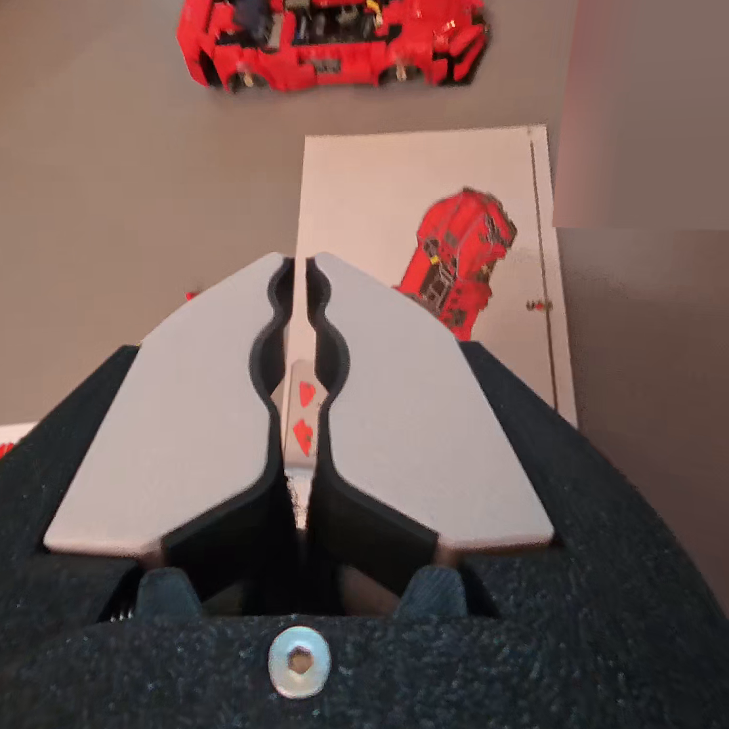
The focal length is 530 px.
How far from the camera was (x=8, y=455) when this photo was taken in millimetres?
72

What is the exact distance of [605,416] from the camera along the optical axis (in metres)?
0.237

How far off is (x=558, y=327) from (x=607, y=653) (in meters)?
0.201

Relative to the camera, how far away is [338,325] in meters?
0.101

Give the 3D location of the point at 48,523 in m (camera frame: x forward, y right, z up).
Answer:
(0.065, -0.040, -0.020)

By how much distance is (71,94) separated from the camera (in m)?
0.306

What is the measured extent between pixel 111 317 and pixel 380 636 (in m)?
0.254

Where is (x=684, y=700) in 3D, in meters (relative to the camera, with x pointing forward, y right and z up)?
(0.059, 0.029, -0.031)

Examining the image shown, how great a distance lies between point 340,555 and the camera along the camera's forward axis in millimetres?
81

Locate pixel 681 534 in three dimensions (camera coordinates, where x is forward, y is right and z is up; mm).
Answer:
(225, 116, -61)

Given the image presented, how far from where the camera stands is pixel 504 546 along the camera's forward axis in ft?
0.228

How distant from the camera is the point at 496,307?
0.251 metres

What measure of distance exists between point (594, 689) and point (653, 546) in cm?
2.2

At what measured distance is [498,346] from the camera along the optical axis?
0.810 feet

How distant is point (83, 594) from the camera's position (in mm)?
60
